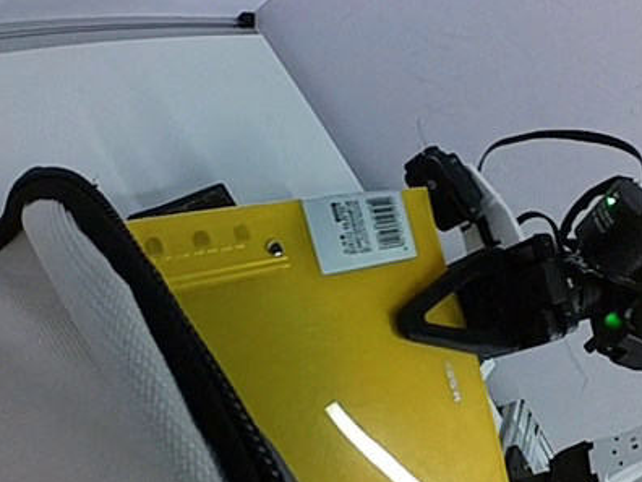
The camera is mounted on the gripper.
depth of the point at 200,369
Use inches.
3.5
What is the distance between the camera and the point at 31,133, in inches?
16.0
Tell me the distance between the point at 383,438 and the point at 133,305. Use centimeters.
21.2
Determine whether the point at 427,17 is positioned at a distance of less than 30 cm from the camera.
No.
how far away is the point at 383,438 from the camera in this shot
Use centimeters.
27.4
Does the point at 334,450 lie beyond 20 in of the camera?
No.
